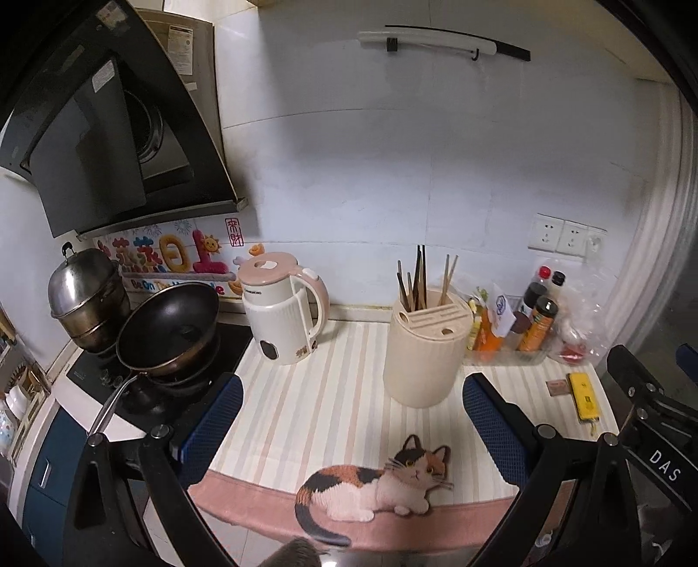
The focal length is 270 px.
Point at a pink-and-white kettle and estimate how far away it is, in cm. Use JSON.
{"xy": [272, 278], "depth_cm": 46.3}
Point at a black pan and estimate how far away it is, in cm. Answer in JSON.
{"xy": [163, 339], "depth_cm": 54.7}
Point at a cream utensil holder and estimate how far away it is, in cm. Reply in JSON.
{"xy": [427, 341], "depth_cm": 37.5}
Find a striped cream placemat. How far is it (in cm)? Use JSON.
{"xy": [326, 410], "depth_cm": 48.9}
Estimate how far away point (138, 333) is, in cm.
50.1
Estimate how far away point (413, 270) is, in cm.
58.9
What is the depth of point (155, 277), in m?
0.688
